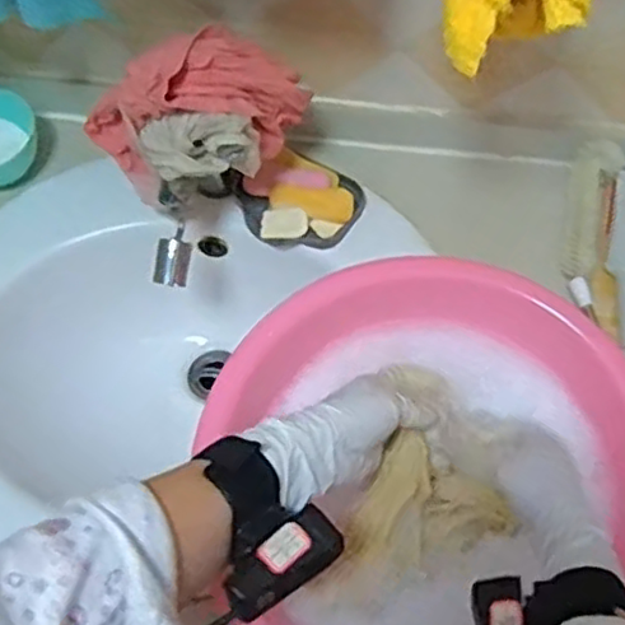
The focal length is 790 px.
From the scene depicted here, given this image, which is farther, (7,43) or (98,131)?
(7,43)

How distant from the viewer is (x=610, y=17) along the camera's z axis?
670 mm

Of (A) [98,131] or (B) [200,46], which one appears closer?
(B) [200,46]

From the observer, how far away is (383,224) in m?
0.822

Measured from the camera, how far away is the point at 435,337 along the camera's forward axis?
64.1 centimetres

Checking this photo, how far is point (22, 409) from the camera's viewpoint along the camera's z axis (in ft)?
2.622

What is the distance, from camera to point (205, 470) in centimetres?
46.6

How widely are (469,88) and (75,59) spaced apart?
41.1 cm

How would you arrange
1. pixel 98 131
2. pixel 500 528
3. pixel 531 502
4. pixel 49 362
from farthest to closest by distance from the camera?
pixel 49 362, pixel 98 131, pixel 500 528, pixel 531 502

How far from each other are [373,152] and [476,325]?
11.00 inches

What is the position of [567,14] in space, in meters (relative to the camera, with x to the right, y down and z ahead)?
(0.146, -0.171, 0.441)

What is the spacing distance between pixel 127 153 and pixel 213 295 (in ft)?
0.596

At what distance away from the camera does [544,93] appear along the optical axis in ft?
2.491

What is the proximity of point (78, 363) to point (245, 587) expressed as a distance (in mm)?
435

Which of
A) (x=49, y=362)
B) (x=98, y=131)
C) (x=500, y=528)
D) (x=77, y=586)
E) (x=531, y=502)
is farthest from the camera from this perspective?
(x=49, y=362)

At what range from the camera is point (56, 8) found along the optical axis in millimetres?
584

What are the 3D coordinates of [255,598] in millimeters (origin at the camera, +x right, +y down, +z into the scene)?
(-30, 157, 441)

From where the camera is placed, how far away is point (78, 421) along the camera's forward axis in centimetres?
82.0

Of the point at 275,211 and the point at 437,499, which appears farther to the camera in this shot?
the point at 275,211

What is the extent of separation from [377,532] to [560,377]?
0.192 meters

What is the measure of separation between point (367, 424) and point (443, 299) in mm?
155

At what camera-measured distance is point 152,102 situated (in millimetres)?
635

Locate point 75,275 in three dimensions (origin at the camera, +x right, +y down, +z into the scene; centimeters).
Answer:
(-22.5, -3.6, 79.5)
